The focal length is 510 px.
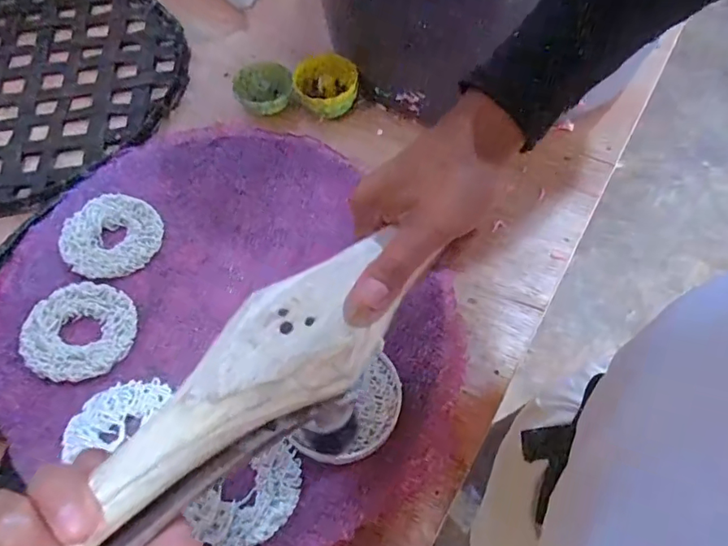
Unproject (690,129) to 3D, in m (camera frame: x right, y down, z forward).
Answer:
(1.016, -0.447, 1.589)

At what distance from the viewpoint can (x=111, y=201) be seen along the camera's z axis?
1.449 feet

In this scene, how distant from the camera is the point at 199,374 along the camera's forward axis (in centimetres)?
22.9

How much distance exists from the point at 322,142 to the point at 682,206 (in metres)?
1.508

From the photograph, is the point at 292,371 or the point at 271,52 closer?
the point at 292,371

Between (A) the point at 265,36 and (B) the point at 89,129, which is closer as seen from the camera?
(B) the point at 89,129

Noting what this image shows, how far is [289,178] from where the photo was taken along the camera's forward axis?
1.502 feet

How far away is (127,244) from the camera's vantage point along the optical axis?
423 mm

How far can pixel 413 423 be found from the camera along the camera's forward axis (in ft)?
1.130

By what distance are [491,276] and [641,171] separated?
1459 mm

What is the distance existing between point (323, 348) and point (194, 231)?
9.84 inches

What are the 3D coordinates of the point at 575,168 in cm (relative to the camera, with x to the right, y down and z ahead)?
(19.5, -9.6, 46.9)

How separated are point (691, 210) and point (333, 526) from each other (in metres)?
1.656

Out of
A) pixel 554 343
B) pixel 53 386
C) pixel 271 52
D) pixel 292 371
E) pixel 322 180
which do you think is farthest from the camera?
pixel 554 343

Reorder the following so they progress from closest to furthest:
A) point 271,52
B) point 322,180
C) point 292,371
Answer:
point 292,371, point 322,180, point 271,52

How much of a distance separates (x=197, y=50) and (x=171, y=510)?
1.628ft

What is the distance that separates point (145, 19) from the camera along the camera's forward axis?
586 mm

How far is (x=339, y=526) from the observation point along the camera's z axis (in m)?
0.315

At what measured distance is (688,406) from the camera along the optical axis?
24.4cm

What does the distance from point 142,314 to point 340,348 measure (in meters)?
0.228

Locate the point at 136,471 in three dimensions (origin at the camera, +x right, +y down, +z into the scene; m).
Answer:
(-0.091, 0.079, 0.203)

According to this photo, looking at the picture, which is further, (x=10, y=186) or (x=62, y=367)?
(x=10, y=186)

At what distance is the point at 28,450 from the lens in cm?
33.9
